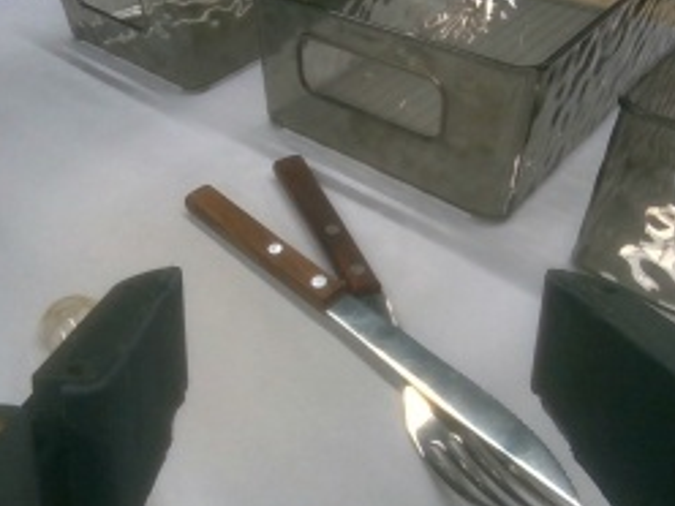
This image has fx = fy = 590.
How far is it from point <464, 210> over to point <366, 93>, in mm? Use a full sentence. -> The straight-line distance between point <464, 210> and point <366, 93> is 72 millimeters.
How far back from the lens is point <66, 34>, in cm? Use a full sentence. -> The camera is separated from point <66, 34> by 43.9 centimeters.
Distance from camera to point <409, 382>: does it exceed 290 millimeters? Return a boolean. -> false
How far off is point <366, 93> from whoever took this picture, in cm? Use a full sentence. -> The camera is separated from point <366, 93> by 28.1 centimeters.
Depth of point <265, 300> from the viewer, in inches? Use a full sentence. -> Along the camera's viewing axis, point <265, 300> is 9.6 inches out.
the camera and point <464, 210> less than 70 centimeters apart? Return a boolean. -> true
